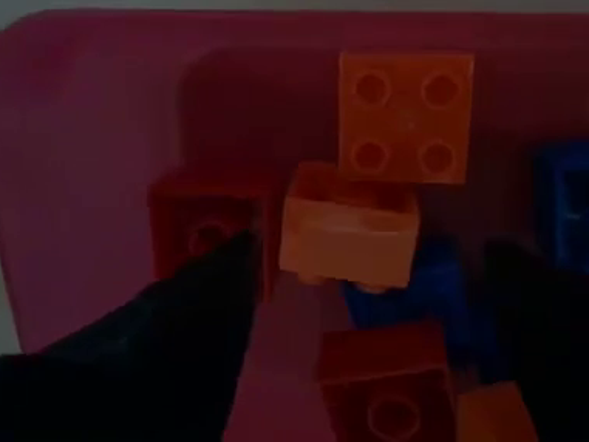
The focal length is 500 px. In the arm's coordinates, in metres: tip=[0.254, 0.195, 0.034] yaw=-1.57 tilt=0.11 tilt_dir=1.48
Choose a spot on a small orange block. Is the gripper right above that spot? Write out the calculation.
Small orange block: at (351, 229)
Where the gripper would land: (376, 237)
Gap right in the image ≈ -0.005 m
Gap up in the image ≈ 0.002 m
Image right, in the arm's axes = (cos(yaw), sin(yaw)) = (cos(-1.57), sin(-1.57)) = (0.001, -1.000)
Image up, in the arm's axes = (-sin(yaw), cos(yaw)) = (1.000, 0.001)
Move = gap right × image right + gap up × image up = -0.005 × (0.001, -1.000) + 0.002 × (1.000, 0.001) = (0.002, 0.005) m
Goal = tip + move = (0.254, 0.195) + (0.002, 0.005) = (0.256, 0.200) m
Length of the move = √(0.002² + 0.005²) = 0.005 m
Lined up (within 0.02 m)? 0.005 < 0.02, so yes
